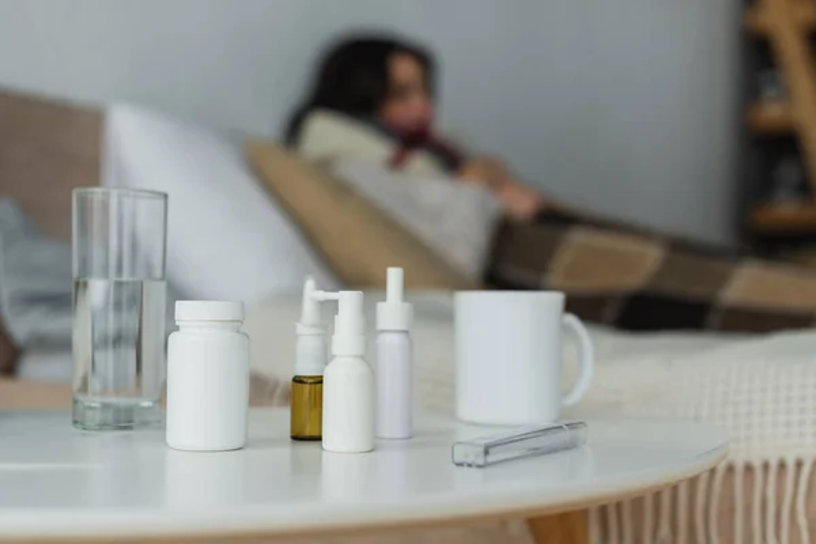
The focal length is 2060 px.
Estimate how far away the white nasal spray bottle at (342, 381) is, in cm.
129.1
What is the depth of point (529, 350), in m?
1.433
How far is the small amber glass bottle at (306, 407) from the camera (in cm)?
133.7
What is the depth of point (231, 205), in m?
2.162
